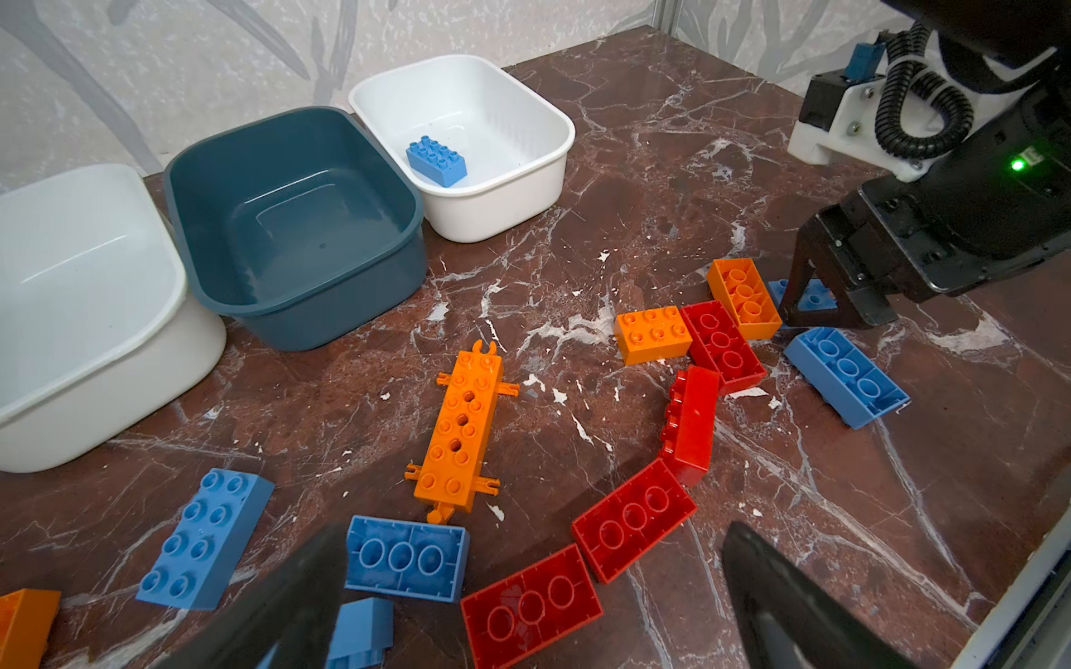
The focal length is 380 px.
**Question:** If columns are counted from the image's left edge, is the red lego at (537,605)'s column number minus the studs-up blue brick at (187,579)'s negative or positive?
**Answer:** positive

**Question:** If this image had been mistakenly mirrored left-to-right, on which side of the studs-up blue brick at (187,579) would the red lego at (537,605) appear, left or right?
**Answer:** left

